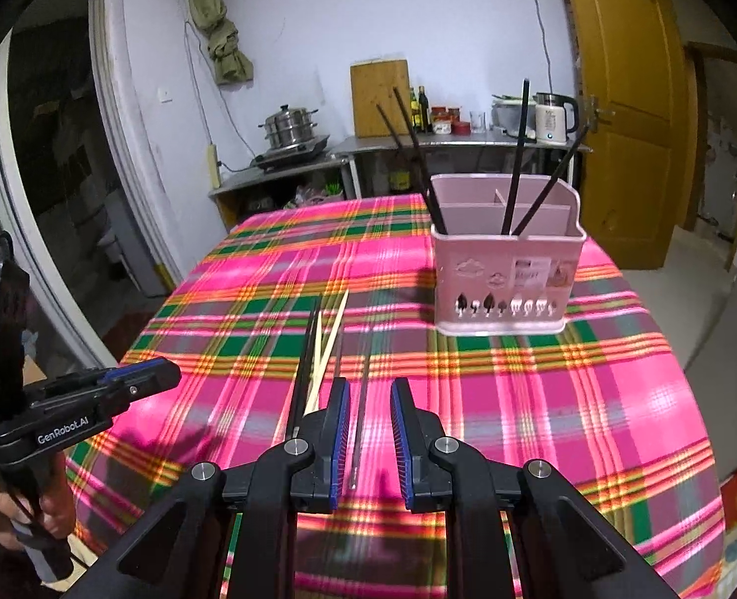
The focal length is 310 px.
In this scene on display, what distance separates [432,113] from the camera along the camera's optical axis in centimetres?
138.5

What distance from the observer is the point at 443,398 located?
0.25 m

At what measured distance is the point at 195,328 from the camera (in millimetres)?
393

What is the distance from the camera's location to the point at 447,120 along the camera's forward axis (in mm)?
1356

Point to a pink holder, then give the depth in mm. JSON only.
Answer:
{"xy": [508, 286], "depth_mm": 265}

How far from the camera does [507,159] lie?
1390mm

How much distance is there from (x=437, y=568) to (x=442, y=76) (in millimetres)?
1823

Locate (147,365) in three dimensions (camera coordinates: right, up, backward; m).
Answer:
(-0.154, -0.044, -0.168)

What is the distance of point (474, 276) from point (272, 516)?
0.836 feet

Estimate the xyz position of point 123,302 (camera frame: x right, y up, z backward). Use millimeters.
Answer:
(-2093, -2, -1984)

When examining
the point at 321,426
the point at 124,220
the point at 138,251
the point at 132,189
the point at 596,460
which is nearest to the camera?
the point at 321,426

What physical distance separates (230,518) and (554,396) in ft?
0.86

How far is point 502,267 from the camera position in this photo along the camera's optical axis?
0.833ft

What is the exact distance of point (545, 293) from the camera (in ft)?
0.86

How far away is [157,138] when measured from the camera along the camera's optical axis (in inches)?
37.82

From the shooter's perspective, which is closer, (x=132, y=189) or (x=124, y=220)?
(x=132, y=189)

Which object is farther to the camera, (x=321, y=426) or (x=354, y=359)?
(x=354, y=359)

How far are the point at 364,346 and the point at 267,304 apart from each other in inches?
6.66
